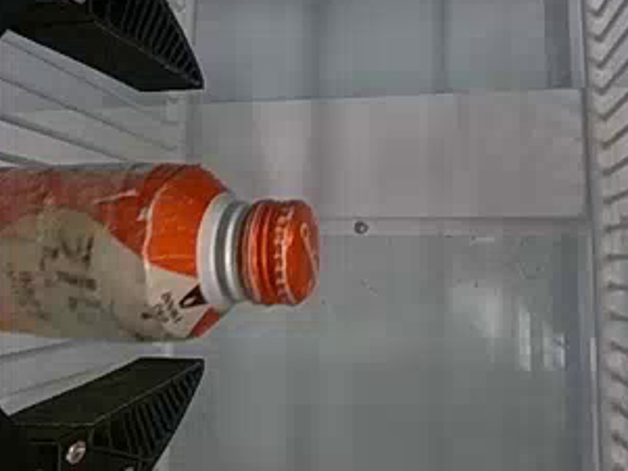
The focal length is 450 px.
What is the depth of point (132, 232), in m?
0.137
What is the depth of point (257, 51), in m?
0.346
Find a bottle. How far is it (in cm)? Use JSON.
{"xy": [107, 253], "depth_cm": 13.8}
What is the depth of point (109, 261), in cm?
13.8
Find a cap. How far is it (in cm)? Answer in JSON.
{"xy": [282, 253], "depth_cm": 14.5}
